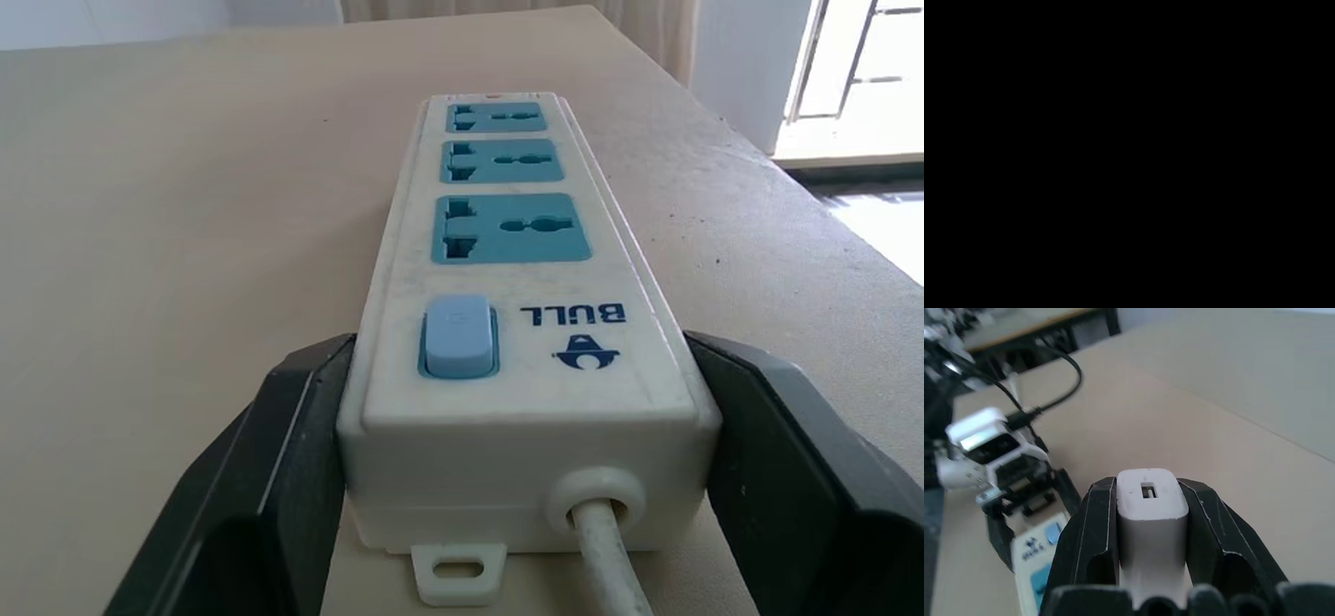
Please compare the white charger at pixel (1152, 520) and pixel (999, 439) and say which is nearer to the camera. the white charger at pixel (1152, 520)
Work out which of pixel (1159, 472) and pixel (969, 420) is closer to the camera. pixel (1159, 472)
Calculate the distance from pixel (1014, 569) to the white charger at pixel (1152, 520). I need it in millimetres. 186 mm
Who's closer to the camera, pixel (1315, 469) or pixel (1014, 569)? pixel (1014, 569)
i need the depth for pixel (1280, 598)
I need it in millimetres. 48 mm
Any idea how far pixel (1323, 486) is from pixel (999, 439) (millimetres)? 307 mm
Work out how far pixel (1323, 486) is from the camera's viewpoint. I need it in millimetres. 245 mm
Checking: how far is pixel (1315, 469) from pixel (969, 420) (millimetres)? 335 mm
